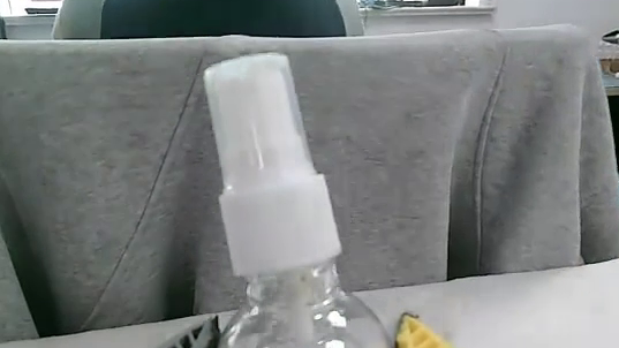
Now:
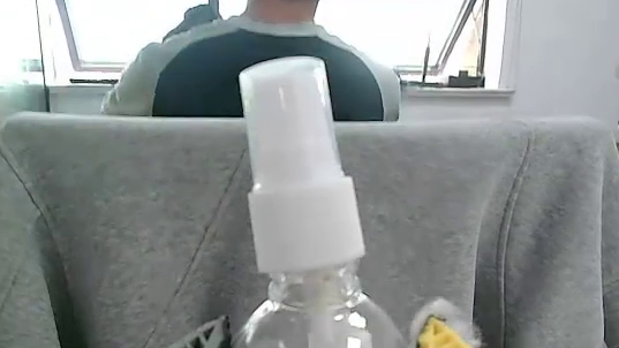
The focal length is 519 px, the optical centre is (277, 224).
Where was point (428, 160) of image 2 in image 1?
[398, 74]
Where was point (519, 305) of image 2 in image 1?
[494, 224]
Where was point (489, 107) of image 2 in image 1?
[469, 25]
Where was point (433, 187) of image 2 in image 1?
[405, 103]
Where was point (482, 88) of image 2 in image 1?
[463, 5]
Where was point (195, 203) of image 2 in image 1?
[149, 130]
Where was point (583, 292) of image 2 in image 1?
[559, 207]
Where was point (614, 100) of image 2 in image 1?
[597, 14]
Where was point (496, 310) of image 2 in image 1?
[471, 230]
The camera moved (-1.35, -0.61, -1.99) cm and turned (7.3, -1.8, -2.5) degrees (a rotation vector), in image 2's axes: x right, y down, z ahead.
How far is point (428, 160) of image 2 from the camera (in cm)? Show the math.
In image 1: (398, 74)
Lens distortion: small
With the camera's turn undone = (398, 74) rotated by (-7.3, 1.8, 2.5) degrees = (417, 148)
Disparity in y = 148 - 160 = -12 px
Pixels from centre = 148 - 224 = -76 px
Depth = (focal length × move down - pixels from centre × move ahead) / disparity = (519 × (-0.61) - (-76) × (-1.99)) / (-12) = (-316.59 - 151.24) / (-12) = -467.83 / (-12) = 39.0 cm
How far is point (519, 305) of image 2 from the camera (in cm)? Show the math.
In image 1: (494, 224)
Lens distortion: small
With the camera's turn undone = (494, 224) rotated by (-7.3, 1.8, 2.5) degrees = (514, 301)
Disparity in x = 514 - 519 = -5 px, too small to triangulate
Depth ≈ 47.0 cm
